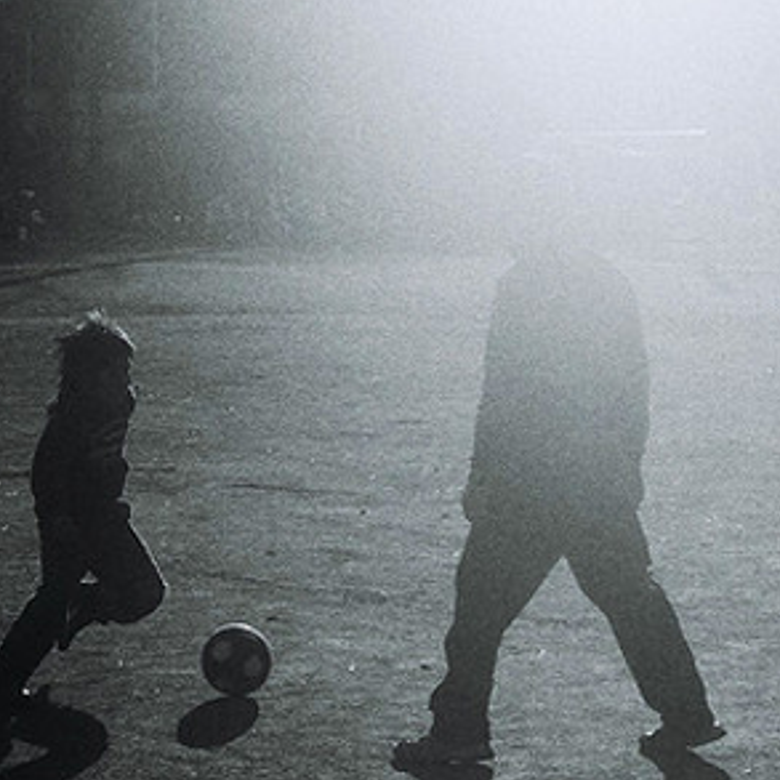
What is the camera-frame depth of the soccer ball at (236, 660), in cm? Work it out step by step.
Opposite edges: (236, 622), (236, 698)
True span parallel to the image plane ≈ 24.9 cm
Span in pixels = 698 - 622 = 76 px
Focal length ≈ 2480 px
Distance from the camera = focal length × true span / span in pixels = 2480 × 24.9 / 76 = 812.5 cm
